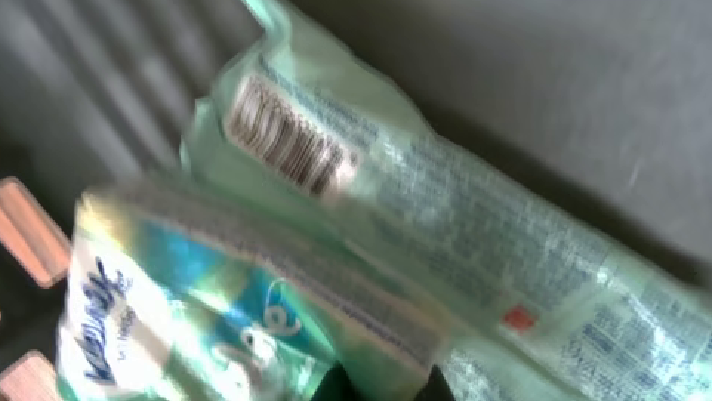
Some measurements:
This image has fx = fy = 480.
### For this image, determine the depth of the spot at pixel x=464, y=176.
Estimated at 9.7 cm.

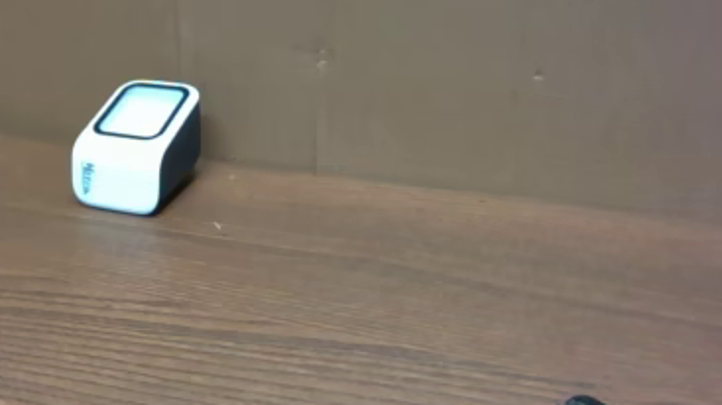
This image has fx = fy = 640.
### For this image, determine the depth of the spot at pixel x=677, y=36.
Estimated at 55.7 cm.

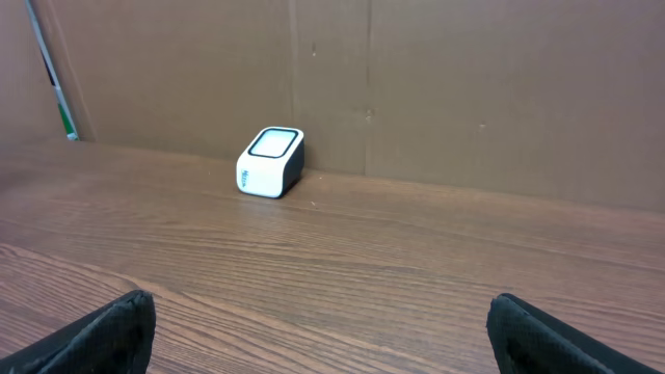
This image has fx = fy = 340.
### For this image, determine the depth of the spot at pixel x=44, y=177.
Estimated at 67.1 cm.

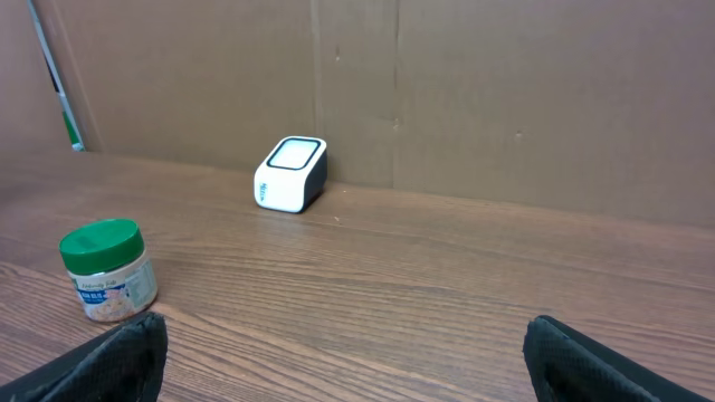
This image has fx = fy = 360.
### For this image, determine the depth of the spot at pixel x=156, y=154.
Estimated at 87.2 cm.

